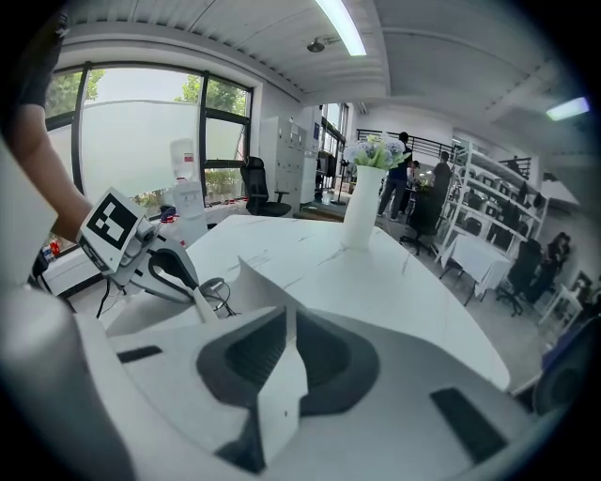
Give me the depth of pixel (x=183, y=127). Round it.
1.4 m, roughly.

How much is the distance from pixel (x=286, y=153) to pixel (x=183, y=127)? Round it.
About 1.7 m.

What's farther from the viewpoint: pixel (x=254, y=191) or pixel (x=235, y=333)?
Pixel (x=254, y=191) is the farther one.

